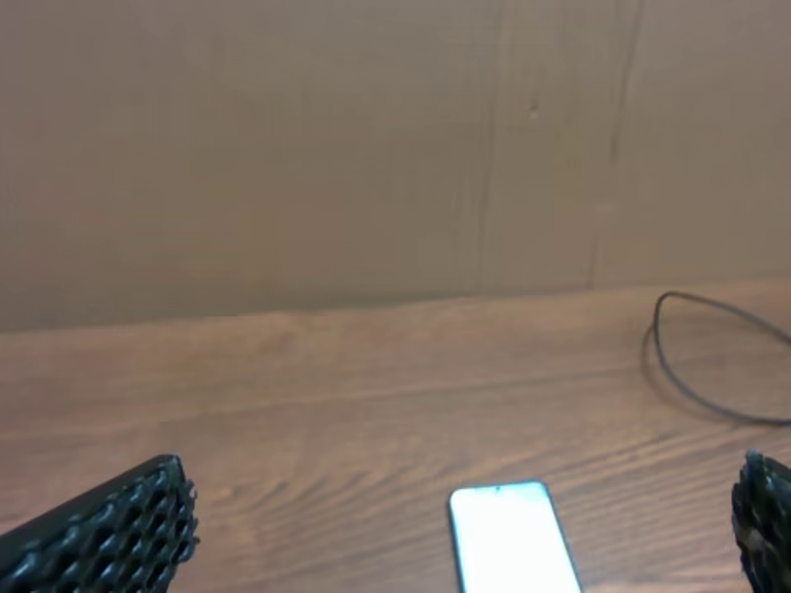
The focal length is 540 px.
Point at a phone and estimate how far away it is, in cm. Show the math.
Pixel: (511, 550)
Endpoints: (454, 547), (563, 535)
Span in the image = √((563 - 454)² + (547 - 535)²) = 110 px
Actual span ≈ 7.6 cm
Distance from the camera = focal length · actual span / span in the image = 540 · 7.6 / 110 = 37.3 cm
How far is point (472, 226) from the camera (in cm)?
61.9
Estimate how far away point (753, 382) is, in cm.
53.3
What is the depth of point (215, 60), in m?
0.491
